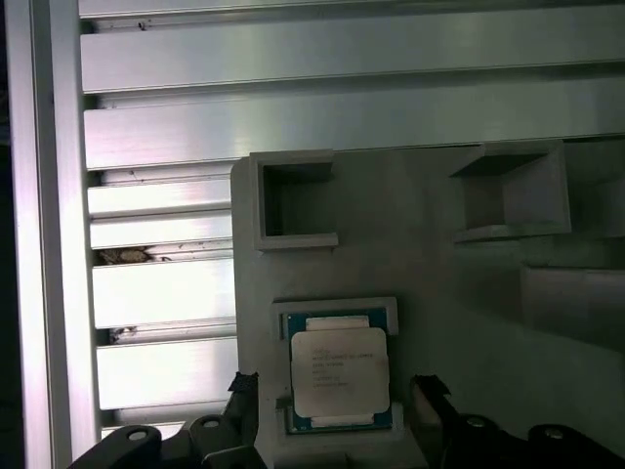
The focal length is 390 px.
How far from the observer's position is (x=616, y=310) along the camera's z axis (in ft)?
0.44

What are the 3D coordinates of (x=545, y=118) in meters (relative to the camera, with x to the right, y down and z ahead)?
(0.122, -0.063, 0.200)

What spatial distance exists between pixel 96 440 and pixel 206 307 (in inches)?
3.32

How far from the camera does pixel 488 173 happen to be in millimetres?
186

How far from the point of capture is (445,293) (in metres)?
0.19

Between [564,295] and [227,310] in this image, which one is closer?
[564,295]

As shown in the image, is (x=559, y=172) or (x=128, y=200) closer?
(x=559, y=172)

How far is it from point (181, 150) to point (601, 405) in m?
0.25

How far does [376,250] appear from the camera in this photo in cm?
18.9

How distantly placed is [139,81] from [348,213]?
12.6 cm

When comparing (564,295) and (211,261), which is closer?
(564,295)

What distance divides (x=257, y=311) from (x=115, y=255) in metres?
0.08

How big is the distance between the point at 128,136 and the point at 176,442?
0.15 metres

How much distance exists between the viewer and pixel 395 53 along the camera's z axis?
0.20m

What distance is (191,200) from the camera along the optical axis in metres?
0.19

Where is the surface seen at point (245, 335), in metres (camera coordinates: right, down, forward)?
(-0.032, 0.046, 0.185)

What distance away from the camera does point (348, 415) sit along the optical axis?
175mm

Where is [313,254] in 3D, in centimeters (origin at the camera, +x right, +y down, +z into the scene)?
(0.1, 0.7, 18.8)

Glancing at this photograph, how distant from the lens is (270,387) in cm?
18.4

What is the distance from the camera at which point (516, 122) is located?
0.20 meters

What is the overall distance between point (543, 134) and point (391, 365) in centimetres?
14.3
